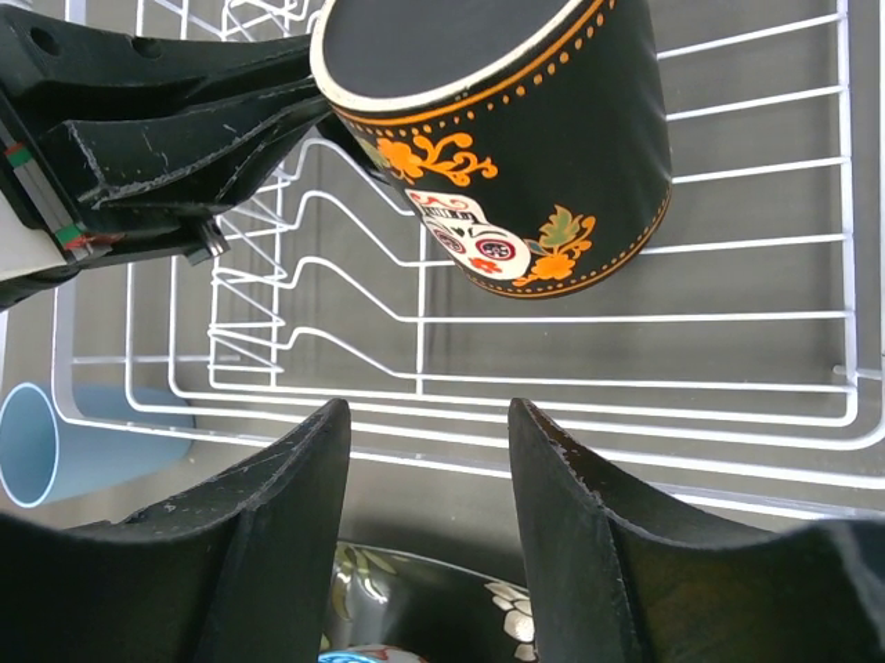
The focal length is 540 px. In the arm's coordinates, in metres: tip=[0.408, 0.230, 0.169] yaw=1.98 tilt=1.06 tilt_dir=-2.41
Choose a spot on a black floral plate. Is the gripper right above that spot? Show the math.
Black floral plate: at (432, 608)
Going straight down, the gripper lands at: (573, 402)
Error right in the image ≈ -0.079 m
Error up in the image ≈ -0.115 m
Image right, in the arm's axes = (cos(yaw), sin(yaw)) = (cos(1.98), sin(1.98)) = (-0.398, 0.917)
Image up, in the arm's axes = (-sin(yaw), cos(yaw)) = (-0.917, -0.398)
Move = error right × image right + error up × image up = -0.079 × (-0.398, 0.917) + (-0.115) × (-0.917, -0.398) = (0.137, -0.027) m
New position = tip + move = (0.408, 0.230) + (0.137, -0.027) = (0.545, 0.203) m
Distance to move = √(0.137² + (-0.027)²) = 0.140 m
Lined up (within 0.02 m)? 0.140 ≥ 0.02, so no
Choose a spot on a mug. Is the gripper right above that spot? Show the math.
Mug: at (512, 116)
Going straight down, the gripper lands at: (573, 402)
Error right in the image ≈ 0.024 m, after correcting for the viewing angle (in raw pixels, the point is left of the landing spot)
Error up in the image ≈ 0.080 m
Image right, in the arm's axes = (cos(yaw), sin(yaw)) = (cos(1.98), sin(1.98)) = (-0.398, 0.917)
Image up, in the arm's axes = (-sin(yaw), cos(yaw)) = (-0.917, -0.398)
Move = error right × image right + error up × image up = 0.024 × (-0.398, 0.917) + 0.080 × (-0.917, -0.398) = (-0.083, -0.010) m
New position = tip + move = (0.408, 0.230) + (-0.083, -0.010) = (0.325, 0.220) m
Distance to move = √((-0.083)² + (-0.010)²) = 0.084 m
Lined up (within 0.02 m)? 0.084 ≥ 0.02, so no
